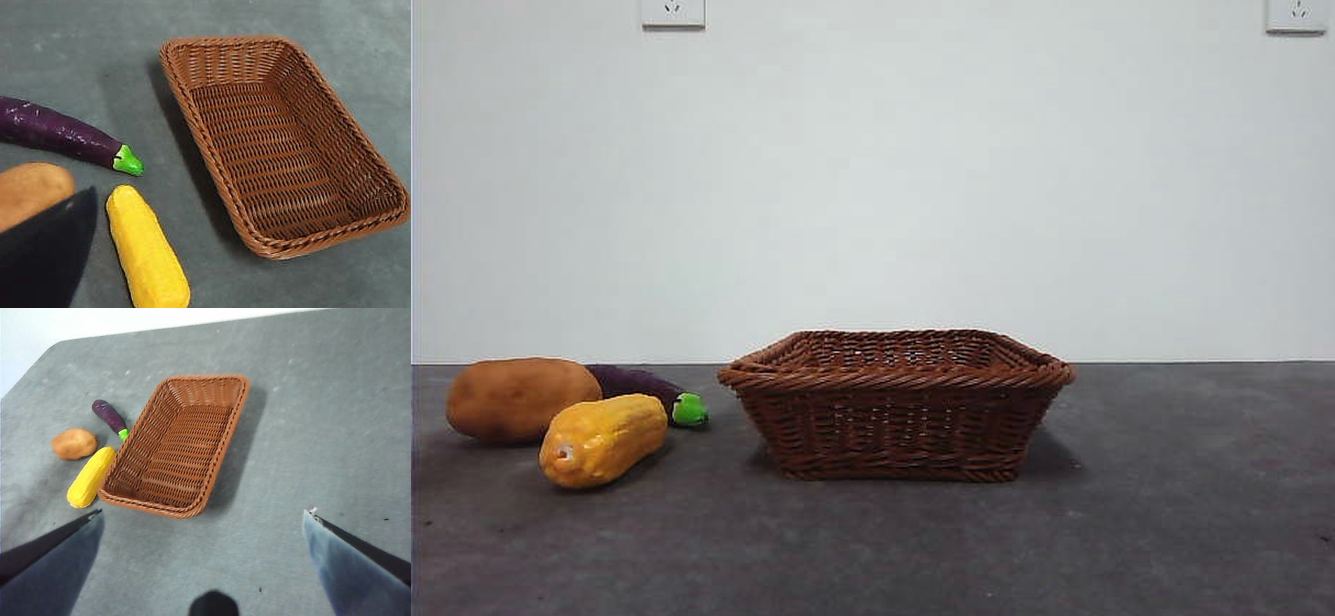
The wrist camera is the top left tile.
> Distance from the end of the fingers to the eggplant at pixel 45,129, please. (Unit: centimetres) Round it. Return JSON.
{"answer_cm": 40}
